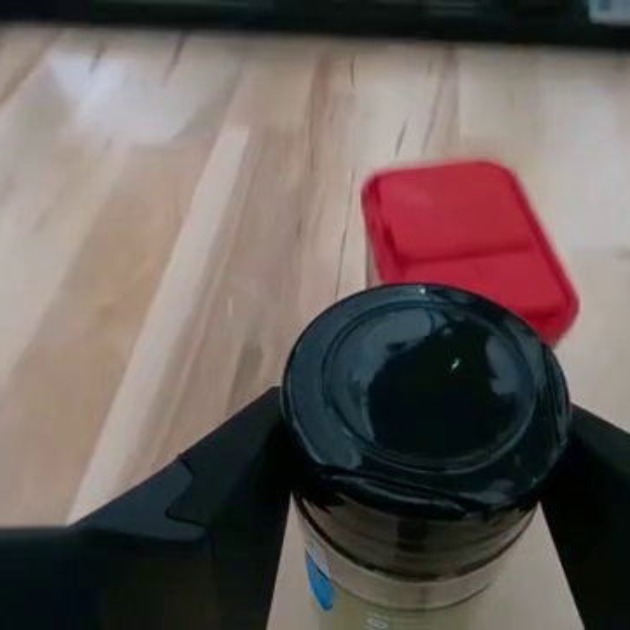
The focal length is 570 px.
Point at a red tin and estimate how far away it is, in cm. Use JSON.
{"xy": [466, 237], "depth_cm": 15.3}
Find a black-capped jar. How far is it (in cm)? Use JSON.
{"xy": [426, 394], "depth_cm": 8.3}
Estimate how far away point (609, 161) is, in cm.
29.9
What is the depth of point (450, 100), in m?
0.332
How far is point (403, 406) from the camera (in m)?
0.082
